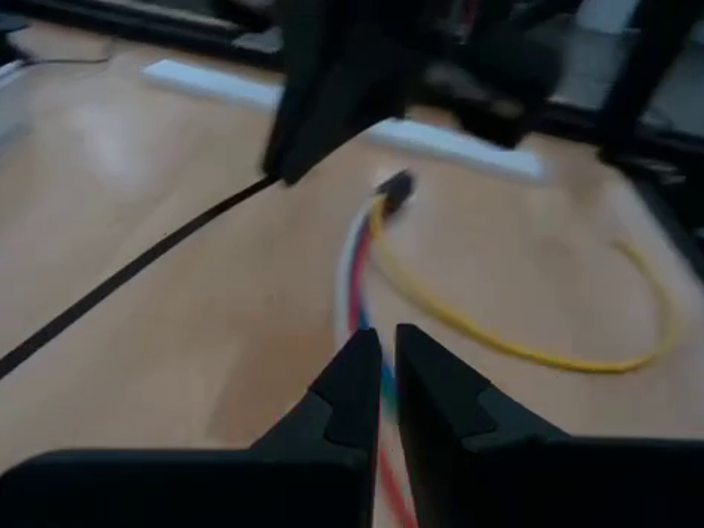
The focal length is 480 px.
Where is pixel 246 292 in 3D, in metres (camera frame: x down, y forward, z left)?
(0.015, 0.255, 0.056)

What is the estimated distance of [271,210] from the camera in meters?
0.322

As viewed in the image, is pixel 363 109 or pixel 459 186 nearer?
pixel 363 109

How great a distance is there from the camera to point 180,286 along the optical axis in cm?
24.8

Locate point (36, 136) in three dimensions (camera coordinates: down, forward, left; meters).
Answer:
(-0.094, 0.344, 0.231)

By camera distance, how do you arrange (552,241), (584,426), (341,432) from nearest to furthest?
1. (341,432)
2. (584,426)
3. (552,241)

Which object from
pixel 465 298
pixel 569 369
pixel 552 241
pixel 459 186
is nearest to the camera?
pixel 569 369

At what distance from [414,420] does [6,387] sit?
0.180 m

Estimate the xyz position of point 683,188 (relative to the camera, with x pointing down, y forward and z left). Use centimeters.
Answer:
(-8.9, 57.4, -38.9)

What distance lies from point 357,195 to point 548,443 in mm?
325

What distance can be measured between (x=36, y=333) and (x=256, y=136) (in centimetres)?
25.3

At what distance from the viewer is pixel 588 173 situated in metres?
0.486

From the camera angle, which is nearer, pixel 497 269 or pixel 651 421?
pixel 651 421

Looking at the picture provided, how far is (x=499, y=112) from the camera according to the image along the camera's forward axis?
0.240m

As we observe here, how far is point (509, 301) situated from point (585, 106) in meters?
0.397

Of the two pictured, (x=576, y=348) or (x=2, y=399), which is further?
(x=576, y=348)

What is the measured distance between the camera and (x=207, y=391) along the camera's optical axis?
20.1 cm

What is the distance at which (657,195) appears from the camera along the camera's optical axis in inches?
18.66

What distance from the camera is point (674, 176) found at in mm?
567

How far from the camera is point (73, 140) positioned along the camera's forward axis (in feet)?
1.141

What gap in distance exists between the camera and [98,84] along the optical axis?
0.438 m

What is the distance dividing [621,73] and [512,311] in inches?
14.95

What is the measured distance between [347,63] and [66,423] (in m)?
0.189
